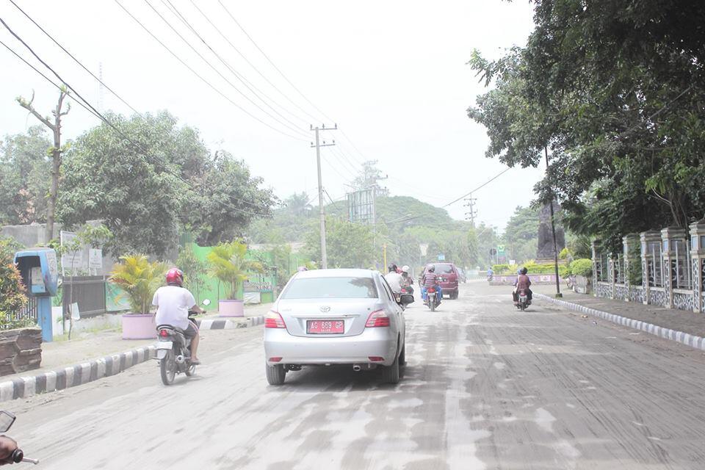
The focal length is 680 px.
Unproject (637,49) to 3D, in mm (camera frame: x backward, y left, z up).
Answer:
(-9914, -4125, 2688)

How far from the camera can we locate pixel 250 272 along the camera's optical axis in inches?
1107

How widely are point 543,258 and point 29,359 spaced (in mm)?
50768

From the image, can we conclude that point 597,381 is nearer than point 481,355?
Yes

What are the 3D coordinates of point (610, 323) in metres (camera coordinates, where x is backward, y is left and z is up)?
(-18.48, -6.98, -2.39)

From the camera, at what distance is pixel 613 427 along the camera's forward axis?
6000mm

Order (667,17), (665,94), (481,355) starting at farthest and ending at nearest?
(665,94)
(481,355)
(667,17)

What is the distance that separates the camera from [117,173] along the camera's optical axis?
2950 centimetres

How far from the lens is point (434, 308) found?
2462cm

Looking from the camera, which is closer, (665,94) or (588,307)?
(665,94)

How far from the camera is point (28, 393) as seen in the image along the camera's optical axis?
903 cm

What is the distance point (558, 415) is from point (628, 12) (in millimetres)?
5342

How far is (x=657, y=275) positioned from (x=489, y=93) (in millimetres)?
9129

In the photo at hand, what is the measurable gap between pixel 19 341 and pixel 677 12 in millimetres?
10421

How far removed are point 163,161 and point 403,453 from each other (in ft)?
89.4

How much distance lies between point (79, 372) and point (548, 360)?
7.18 meters

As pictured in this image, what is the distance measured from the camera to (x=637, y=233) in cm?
2528

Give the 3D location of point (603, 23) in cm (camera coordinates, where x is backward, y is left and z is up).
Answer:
(-932, -342, 288)

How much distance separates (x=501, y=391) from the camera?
7887mm

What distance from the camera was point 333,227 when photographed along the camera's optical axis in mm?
66188

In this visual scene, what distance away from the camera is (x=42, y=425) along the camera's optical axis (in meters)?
6.91

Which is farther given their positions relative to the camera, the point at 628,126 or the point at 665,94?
the point at 628,126

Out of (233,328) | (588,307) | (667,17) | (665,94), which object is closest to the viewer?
(667,17)
